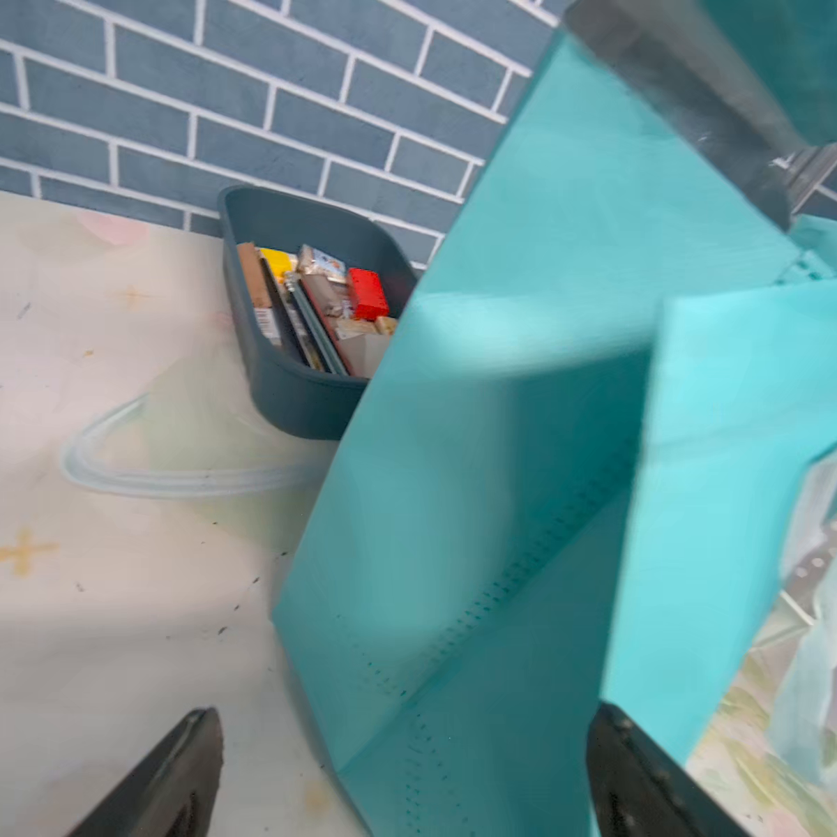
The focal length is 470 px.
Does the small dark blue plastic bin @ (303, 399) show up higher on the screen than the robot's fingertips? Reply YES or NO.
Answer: YES.
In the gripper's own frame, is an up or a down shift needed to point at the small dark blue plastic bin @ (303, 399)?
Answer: Shift down.
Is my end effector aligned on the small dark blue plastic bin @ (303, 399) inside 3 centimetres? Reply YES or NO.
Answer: NO.
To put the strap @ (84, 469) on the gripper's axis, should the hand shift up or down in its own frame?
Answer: Go down.
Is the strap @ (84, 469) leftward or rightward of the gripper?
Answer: The answer is left.
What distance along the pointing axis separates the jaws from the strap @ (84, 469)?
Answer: 166 millimetres forward.
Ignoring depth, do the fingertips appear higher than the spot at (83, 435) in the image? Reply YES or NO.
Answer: NO.
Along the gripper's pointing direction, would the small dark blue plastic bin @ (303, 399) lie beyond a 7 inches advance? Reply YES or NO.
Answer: YES.
